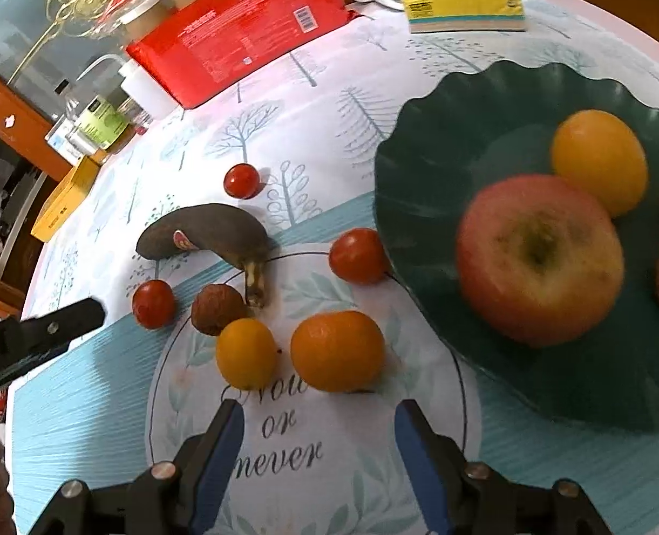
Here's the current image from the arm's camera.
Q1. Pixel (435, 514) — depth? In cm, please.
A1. 6.2 centimetres.

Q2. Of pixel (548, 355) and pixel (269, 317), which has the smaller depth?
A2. Pixel (548, 355).

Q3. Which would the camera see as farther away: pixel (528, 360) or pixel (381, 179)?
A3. Pixel (381, 179).

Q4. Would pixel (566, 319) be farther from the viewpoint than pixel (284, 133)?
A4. No.

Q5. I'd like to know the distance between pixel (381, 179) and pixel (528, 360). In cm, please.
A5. 11.3 centimetres.

